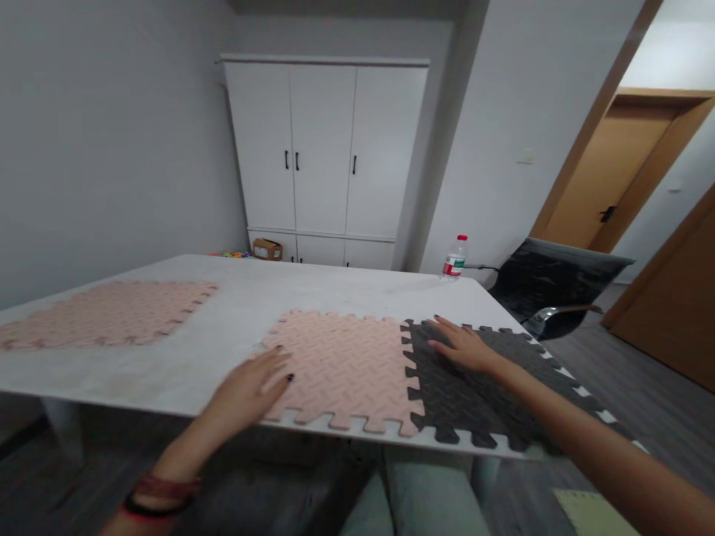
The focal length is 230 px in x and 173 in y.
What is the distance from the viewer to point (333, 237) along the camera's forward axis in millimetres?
1730

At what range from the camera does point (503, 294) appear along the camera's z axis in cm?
138.5

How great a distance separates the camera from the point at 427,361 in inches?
17.49

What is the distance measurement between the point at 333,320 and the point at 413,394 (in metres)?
0.26

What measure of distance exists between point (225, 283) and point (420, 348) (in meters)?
0.63

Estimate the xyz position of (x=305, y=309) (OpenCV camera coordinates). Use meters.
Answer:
(-0.136, 0.144, 0.620)

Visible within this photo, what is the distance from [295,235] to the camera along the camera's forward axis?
173.9cm

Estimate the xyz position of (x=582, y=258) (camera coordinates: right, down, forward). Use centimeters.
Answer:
(103.8, -5.7, 105.3)

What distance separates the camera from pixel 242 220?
1.80m

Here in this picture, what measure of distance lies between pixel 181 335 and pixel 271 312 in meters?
0.18

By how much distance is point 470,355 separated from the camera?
1.263ft

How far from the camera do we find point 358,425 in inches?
12.68

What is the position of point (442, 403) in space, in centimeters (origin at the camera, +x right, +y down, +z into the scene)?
(12.9, 27.3, 35.7)

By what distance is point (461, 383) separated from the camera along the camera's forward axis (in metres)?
0.40

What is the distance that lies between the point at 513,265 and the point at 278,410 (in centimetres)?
146.5

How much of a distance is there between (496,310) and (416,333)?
29.4 centimetres

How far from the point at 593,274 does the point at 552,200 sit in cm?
70.3

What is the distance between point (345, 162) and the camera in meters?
1.42
